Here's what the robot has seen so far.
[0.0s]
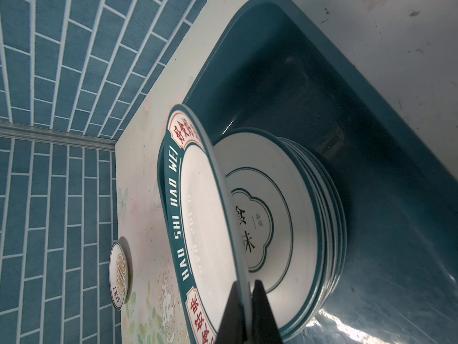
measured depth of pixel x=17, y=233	59.0cm
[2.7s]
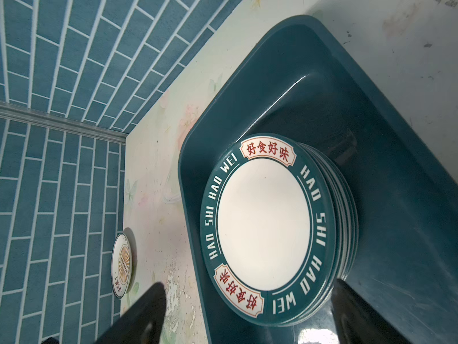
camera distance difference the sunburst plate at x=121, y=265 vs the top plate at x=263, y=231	43.6cm
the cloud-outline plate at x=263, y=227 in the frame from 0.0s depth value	17.4cm
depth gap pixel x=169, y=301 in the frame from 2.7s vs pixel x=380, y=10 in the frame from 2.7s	22.8cm
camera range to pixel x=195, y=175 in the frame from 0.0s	17.5cm
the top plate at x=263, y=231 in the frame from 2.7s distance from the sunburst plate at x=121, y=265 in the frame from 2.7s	62.1cm
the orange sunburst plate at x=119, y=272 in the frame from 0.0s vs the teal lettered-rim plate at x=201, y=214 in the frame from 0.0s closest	the teal lettered-rim plate
